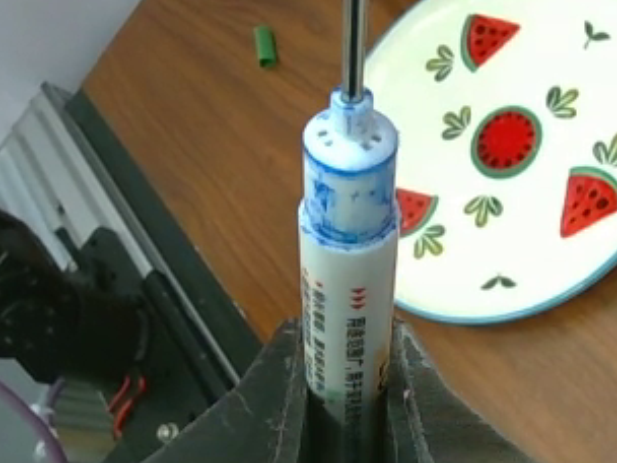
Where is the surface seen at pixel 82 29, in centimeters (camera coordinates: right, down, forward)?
(-20.1, -18.1, 72.8)

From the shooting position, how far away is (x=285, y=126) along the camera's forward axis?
54.3 cm

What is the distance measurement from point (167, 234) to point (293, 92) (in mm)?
140

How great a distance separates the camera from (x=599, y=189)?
0.383 m

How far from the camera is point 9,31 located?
695mm

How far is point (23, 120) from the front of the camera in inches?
29.49

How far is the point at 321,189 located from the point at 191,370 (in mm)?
451

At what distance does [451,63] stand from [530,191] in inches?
3.89

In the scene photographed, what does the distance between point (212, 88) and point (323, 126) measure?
1.758 ft

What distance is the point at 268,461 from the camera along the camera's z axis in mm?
84

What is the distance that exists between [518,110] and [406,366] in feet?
1.099

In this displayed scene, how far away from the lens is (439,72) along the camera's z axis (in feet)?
1.520

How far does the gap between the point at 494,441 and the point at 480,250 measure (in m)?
0.332

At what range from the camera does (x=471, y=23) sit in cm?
45.8

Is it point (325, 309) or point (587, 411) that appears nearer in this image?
point (325, 309)

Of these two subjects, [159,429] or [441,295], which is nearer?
[441,295]

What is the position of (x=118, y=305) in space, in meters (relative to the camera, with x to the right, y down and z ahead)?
(-0.124, 0.049, 0.532)

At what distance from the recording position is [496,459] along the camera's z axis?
8.3 centimetres

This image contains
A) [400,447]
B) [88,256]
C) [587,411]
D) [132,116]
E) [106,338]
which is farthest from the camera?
[132,116]

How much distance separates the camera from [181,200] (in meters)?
0.589

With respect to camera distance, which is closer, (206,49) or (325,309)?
(325,309)

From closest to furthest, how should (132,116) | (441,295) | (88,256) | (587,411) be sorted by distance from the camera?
1. (587,411)
2. (441,295)
3. (88,256)
4. (132,116)

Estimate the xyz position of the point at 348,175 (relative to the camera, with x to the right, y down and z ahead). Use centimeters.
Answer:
(0.4, -0.6, 8.1)
